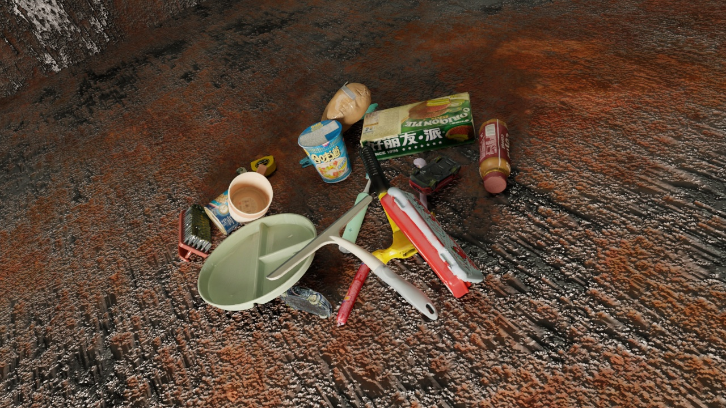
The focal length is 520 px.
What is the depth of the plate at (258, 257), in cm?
92.1
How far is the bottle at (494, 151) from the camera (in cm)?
98.6
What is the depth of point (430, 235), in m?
0.783
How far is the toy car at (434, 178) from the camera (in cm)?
98.0
